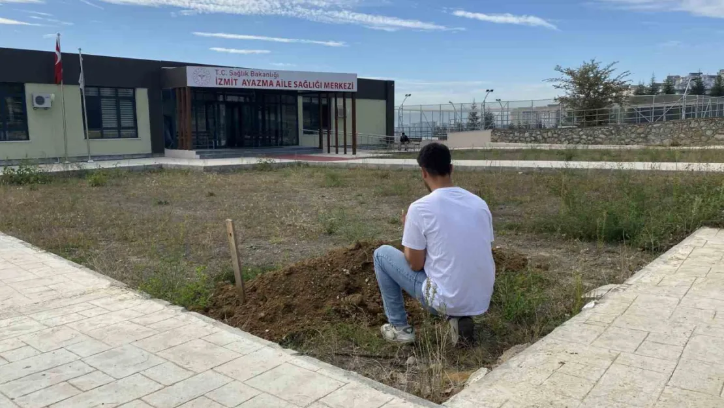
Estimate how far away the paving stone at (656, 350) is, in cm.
342.6
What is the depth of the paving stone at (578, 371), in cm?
315.4
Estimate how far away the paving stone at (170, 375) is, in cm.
328.9
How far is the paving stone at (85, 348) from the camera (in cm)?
372.1
